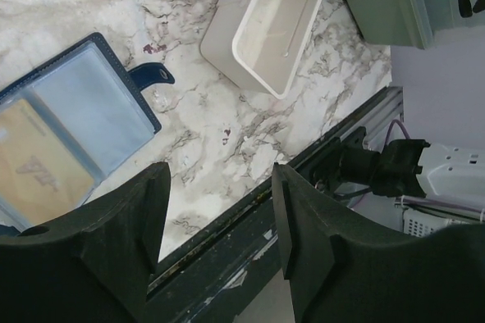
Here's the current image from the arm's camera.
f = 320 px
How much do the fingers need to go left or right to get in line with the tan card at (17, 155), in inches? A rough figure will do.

Left: 6 inches

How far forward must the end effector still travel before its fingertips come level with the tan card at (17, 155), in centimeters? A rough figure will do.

4 centimeters

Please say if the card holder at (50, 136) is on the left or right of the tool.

Left

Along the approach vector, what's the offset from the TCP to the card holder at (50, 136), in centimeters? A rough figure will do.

7 centimeters

